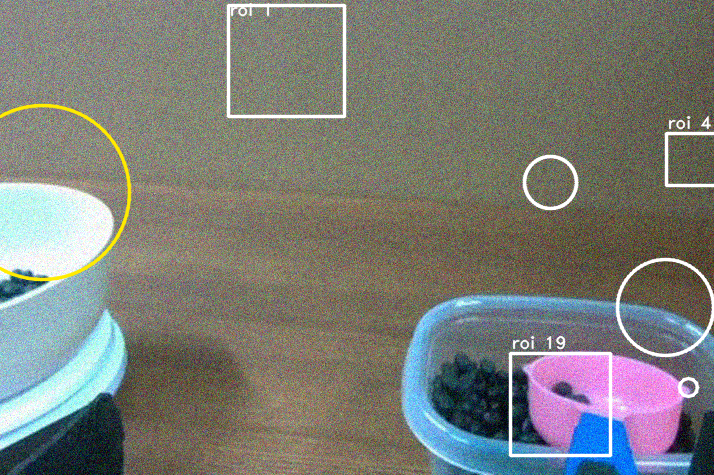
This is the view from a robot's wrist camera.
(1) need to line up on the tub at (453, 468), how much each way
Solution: 0.015 meters to the right / 0.142 meters down.
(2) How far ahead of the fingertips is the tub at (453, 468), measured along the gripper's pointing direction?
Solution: 0.125 meters.
